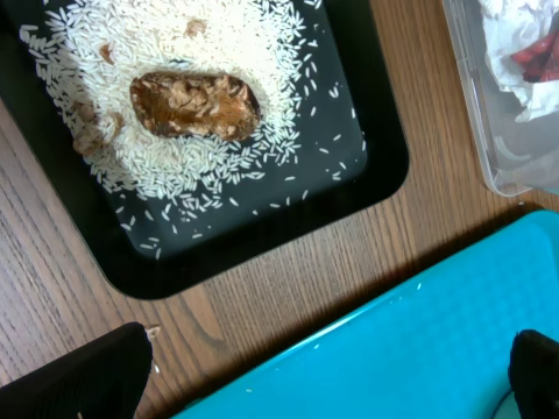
| shallow black rectangular plastic tray in frame | Yep. |
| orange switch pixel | No orange switch visible. |
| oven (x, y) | Not found. |
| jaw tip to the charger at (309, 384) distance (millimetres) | Not in this picture. |
